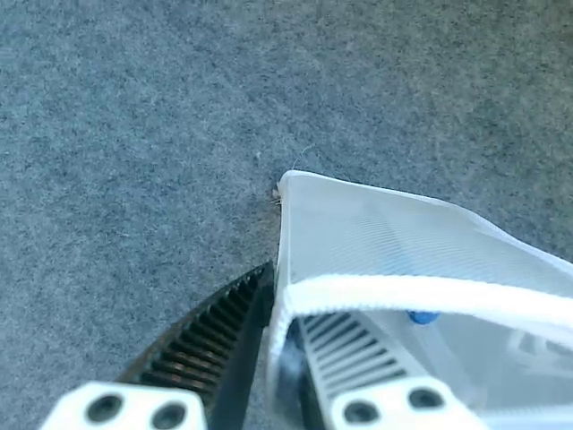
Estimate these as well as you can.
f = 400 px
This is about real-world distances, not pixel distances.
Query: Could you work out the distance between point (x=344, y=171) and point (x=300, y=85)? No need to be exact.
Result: ~7 cm.
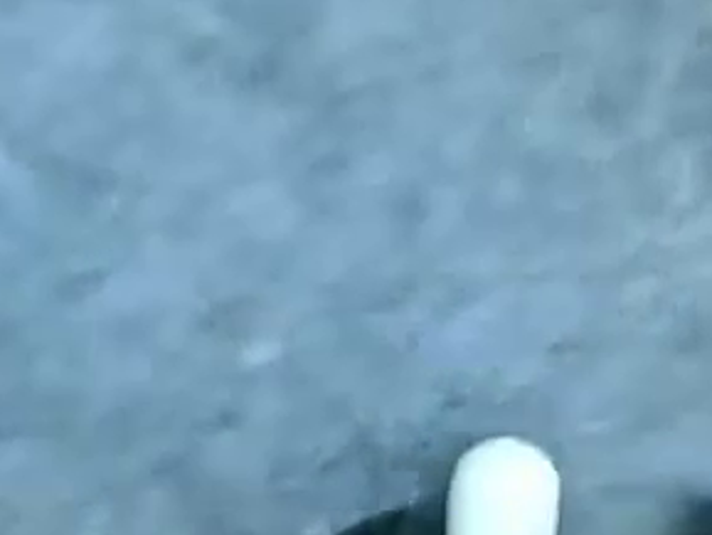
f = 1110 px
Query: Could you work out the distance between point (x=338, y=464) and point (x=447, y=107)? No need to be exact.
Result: ~4 cm.
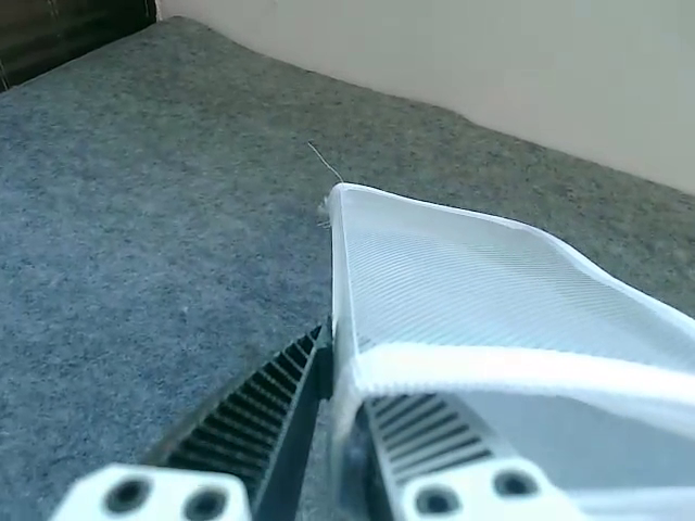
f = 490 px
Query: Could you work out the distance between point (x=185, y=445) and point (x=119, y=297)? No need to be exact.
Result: ~25 cm.
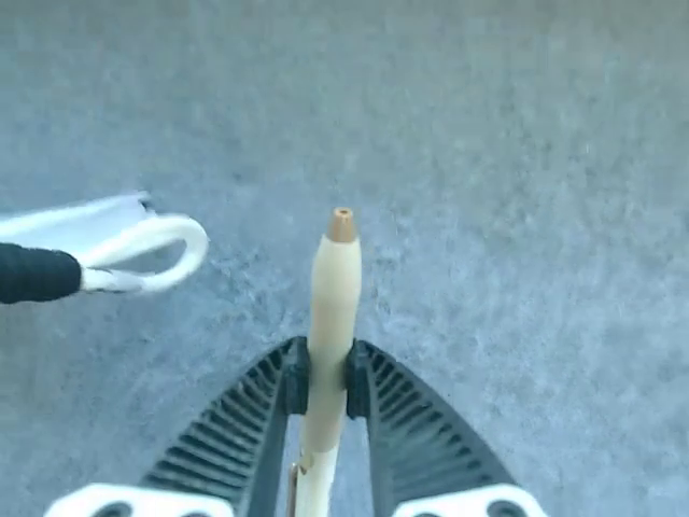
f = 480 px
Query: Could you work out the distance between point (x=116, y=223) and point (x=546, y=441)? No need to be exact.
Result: ~27 cm.
